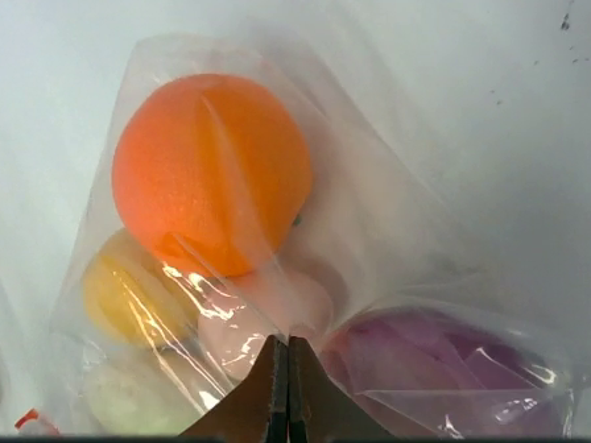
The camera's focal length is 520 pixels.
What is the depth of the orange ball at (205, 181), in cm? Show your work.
Real size ~ 7.2 cm
Opposite edges: (166, 261), (255, 83)
Size in pixels = sqrt((255 - 166)**2 + (261 - 83)**2) = 199 px
Distance from the camera = focal length * real size / size in pixels = 520 * 7.2 / 199 = 18.8 cm
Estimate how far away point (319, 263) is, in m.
0.222
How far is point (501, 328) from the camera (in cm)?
17.9
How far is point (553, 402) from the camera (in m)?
0.170
